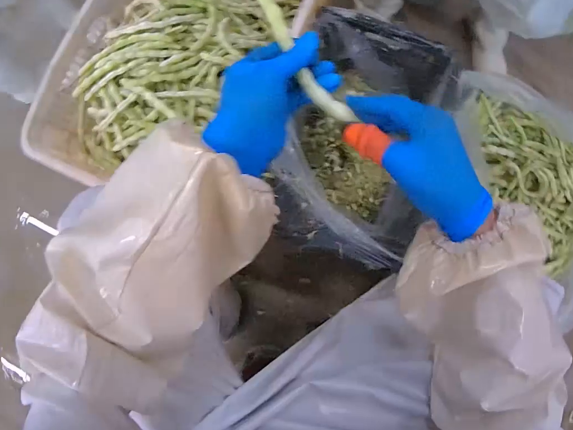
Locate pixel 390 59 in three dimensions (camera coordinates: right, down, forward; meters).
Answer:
(0.206, -0.301, 0.597)

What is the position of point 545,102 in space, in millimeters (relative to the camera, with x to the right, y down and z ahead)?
(636, -264, 624)

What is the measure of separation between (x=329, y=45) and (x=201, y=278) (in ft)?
1.626

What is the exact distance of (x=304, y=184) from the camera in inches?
20.61

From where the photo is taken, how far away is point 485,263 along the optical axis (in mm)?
205

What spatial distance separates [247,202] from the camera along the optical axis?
231 mm

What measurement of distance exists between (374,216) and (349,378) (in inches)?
14.65

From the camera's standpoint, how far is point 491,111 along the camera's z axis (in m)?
0.668

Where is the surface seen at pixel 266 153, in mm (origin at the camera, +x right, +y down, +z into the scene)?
(-16, -48, 260)

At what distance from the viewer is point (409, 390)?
0.341 metres

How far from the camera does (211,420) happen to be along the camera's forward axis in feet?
1.115

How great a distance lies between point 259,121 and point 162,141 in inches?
2.95

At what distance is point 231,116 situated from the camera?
242mm

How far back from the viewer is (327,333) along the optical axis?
0.422m

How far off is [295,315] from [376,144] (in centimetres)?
58.5

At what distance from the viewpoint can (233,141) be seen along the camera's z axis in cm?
23.9
